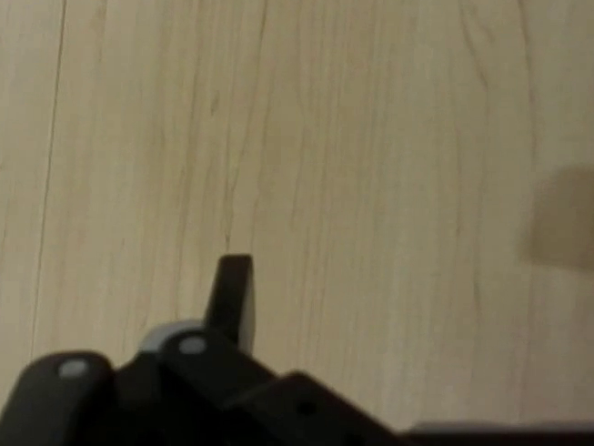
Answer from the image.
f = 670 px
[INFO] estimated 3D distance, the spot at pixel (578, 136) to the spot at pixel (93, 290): 9.9 in.
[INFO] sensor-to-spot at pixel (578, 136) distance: 6.5 in.
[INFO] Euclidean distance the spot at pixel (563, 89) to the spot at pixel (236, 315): 4.1 in.
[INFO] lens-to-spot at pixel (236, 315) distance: 5.0 in.
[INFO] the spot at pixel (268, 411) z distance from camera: 3.6 in.
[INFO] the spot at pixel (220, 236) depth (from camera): 10.5 in.
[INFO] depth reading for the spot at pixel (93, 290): 13.4 in.
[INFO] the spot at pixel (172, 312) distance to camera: 11.3 in.
